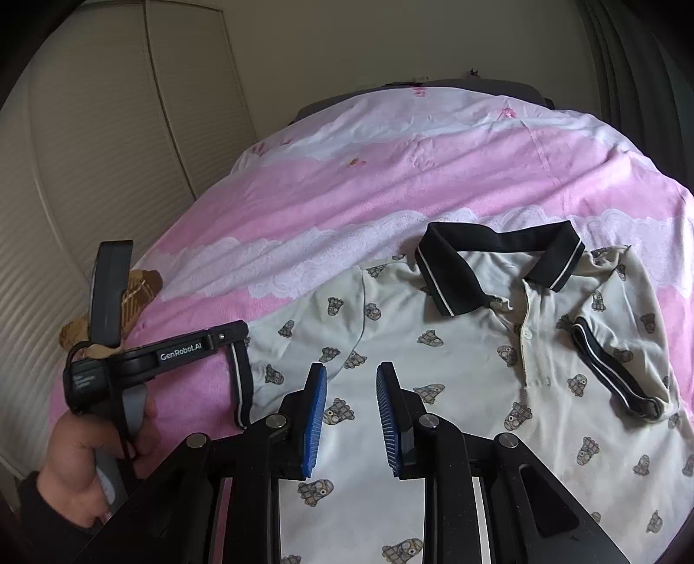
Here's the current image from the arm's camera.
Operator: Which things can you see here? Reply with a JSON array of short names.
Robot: ["polo shirt", "bed cover", "hand", "hand-held gripper", "gripper jaws", "curtain", "wall", "slatted doors"]
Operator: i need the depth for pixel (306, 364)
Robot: about 22.2cm
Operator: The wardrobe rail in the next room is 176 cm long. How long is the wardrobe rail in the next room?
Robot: 176 cm
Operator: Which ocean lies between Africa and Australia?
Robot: The Indian Ocean lies between Africa and Australia.
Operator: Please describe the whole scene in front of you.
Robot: A cream short-sleeved shirt with a dark collar and a repeated small printed figure is spread out on a pink and white bed cover. Your two jaws reach in from the bottom, while a hand on the left holds another gripper device at the end of one sleeve. Behind the bed are a plain wall, pale slatted doors on the left and a dark curtain on the right.
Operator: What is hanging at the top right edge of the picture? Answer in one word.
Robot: Curtain
